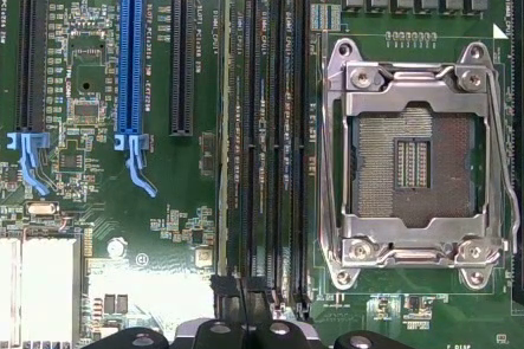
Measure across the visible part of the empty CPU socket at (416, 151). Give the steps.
Physical span ≈ 8.3 cm
Opposite edges: (414, 267), (419, 63)
Apparent span = √((419 - 414)² + (267 - 63)²) = 204 px
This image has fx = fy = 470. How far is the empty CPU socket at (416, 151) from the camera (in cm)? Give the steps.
Distance from the camera = focal length × physical span / apparent span = 470 × 8.3 / 204 = 19.1 cm
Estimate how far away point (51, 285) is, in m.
0.18
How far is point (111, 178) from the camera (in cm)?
19.1
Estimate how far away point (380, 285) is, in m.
0.19
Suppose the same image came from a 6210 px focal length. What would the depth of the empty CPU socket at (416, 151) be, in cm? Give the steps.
Distance from the camera = focal length × physical span / apparent span = 6210 × 8.3 / 204 = 252.7 cm
